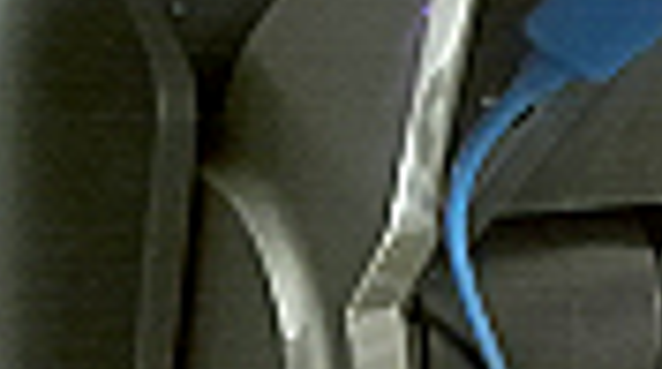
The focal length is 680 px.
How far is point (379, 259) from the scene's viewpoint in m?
0.139

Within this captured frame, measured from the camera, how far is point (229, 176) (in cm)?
16.9

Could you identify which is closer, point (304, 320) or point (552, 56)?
point (552, 56)

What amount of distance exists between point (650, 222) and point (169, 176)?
0.158 metres

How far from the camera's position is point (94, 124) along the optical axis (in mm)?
178

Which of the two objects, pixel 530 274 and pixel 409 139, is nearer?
pixel 409 139

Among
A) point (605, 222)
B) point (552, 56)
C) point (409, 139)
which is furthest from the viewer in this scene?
point (605, 222)

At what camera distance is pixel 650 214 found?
0.221 m

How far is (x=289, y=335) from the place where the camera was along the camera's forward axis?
0.490 ft

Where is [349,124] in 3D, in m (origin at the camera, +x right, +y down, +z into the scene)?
(0.004, -0.013, 0.148)

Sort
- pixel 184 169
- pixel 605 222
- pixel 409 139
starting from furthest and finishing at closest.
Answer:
pixel 605 222
pixel 184 169
pixel 409 139

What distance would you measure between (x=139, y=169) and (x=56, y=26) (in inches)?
1.84

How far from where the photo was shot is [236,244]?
16.2cm

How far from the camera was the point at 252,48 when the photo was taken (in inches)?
6.85

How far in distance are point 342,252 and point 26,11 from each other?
0.109 m

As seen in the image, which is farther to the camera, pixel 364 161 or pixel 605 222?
pixel 605 222

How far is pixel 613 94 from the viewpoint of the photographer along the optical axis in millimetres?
154

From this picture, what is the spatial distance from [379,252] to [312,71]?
0.047 m

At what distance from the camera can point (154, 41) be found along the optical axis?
0.173 meters

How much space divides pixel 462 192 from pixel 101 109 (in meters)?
0.098

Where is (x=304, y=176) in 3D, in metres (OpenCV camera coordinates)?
(-0.006, -0.002, 0.155)

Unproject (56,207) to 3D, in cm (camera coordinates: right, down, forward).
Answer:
(-7.0, 0.6, 18.2)

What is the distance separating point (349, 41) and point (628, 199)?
0.091m
